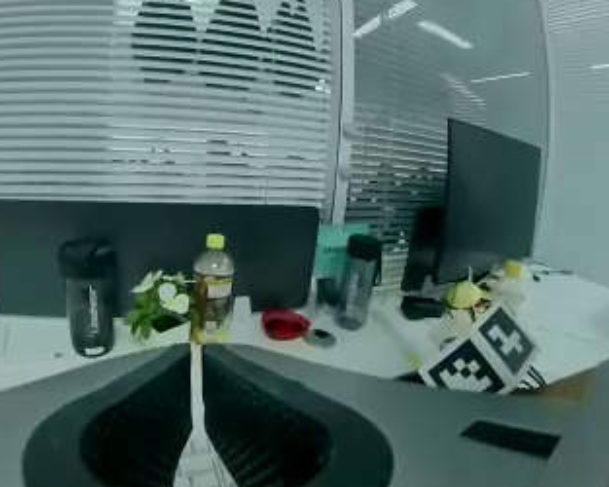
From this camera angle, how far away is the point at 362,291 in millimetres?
647

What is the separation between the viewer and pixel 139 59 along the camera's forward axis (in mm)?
436

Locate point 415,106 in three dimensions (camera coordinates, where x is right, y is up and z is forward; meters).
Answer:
(0.325, 0.363, 0.795)

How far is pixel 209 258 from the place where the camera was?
0.475 m

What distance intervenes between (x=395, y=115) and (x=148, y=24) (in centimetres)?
64.3

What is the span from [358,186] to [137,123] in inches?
21.34

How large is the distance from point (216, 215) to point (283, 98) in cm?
30.6

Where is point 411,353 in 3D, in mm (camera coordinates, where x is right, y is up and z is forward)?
(219, -217, 606)

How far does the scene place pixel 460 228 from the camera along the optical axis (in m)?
0.719

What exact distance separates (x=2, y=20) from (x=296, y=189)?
733mm

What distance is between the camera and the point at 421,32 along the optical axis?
0.747 metres

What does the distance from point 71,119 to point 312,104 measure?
1.719 feet

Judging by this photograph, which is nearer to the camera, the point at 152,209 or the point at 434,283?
the point at 152,209

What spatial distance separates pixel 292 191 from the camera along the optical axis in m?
0.668

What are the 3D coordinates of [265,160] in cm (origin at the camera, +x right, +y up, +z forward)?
(-7.8, 17.7, 61.8)

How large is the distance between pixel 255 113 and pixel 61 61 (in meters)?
0.418

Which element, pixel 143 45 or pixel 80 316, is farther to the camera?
pixel 143 45

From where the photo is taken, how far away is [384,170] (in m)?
0.791

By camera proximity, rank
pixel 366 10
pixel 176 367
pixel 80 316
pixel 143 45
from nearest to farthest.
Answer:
pixel 176 367 < pixel 80 316 < pixel 143 45 < pixel 366 10

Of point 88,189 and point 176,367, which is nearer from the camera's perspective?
point 176,367

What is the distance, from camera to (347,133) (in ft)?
2.154

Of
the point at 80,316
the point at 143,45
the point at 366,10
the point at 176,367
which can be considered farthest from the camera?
the point at 366,10

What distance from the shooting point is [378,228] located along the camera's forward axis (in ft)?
2.727
